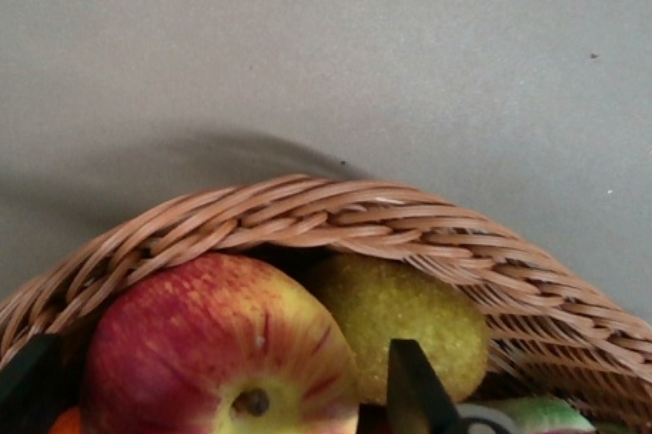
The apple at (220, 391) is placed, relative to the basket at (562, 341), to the left in this shot.
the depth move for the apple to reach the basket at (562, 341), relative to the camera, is farther
